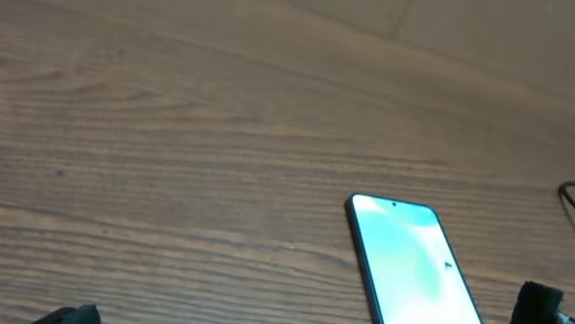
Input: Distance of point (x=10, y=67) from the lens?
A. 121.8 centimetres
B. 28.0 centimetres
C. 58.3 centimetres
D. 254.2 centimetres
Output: B. 28.0 centimetres
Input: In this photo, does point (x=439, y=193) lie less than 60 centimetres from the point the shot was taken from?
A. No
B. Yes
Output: B. Yes
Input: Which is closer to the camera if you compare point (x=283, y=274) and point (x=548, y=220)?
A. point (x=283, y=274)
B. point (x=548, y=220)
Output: A. point (x=283, y=274)
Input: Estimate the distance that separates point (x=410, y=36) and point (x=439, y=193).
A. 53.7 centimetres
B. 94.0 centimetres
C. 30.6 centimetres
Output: C. 30.6 centimetres
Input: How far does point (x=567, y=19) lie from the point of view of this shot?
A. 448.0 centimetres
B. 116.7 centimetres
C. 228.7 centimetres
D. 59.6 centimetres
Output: D. 59.6 centimetres
